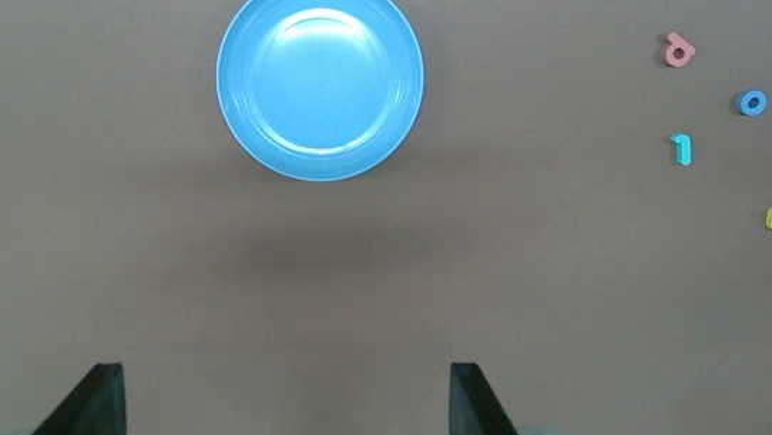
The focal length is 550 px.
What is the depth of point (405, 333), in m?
0.60
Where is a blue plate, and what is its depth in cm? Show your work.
Position in the image: (321, 63)
Opposite edges: (217, 77), (422, 77)
Apparent size = 422 - 217 = 205 px
Real size ~ 19.5 cm
Distance from the camera = focal length * real size / apparent size = 550 * 19.5 / 205 = 52.3 cm
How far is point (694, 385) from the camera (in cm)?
61.4
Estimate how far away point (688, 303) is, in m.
0.59
